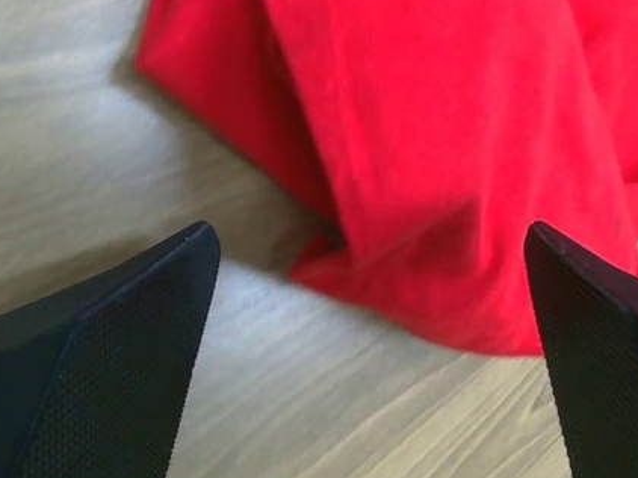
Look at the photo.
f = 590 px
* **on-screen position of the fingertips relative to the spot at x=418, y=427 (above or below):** Above.
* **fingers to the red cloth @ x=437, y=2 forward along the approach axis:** 6 cm.
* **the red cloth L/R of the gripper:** Right.
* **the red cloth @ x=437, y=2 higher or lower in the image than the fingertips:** Higher.
